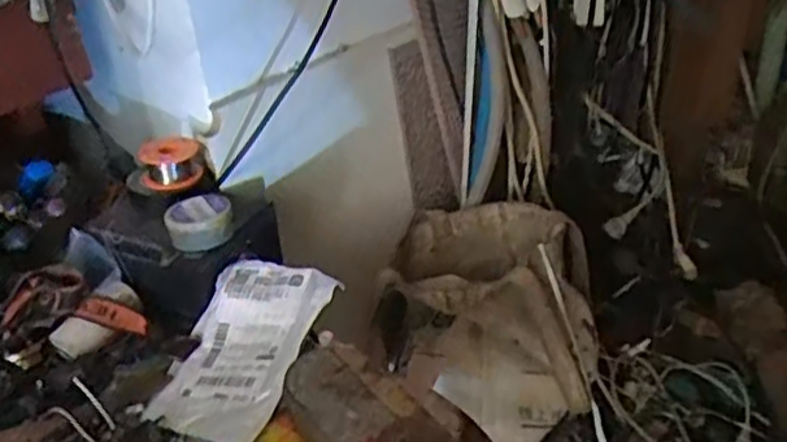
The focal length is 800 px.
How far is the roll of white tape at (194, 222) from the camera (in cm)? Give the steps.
Edge pixels: (163, 221), (232, 221)
True size ≈ 5.9 cm
Apparent size = 232 - 163 = 69 px
Distance from the camera = focal length * true size / apparent size = 800 * 5.9 / 69 = 68.4 cm
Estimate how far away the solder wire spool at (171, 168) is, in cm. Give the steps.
Edge pixels: (138, 163), (207, 163)
True size ≈ 6.4 cm
Apparent size = 207 - 138 = 69 px
Distance from the camera = focal length * true size / apparent size = 800 * 6.4 / 69 = 74.2 cm
